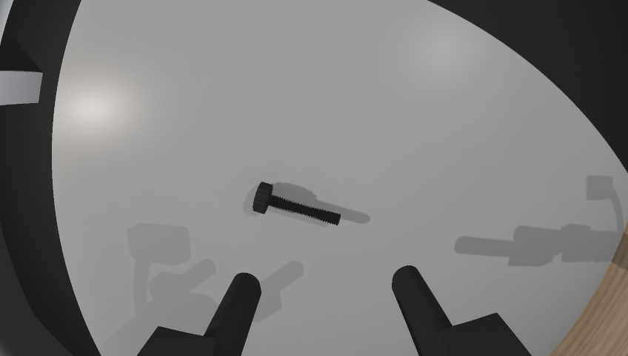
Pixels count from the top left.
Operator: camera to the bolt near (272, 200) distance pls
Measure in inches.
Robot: 7.2
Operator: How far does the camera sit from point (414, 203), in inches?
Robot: 7.6
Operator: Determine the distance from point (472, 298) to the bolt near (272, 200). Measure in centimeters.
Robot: 24.9
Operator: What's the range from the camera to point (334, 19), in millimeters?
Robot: 164
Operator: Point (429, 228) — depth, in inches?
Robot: 7.8
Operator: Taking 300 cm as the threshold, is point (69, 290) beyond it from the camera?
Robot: No.
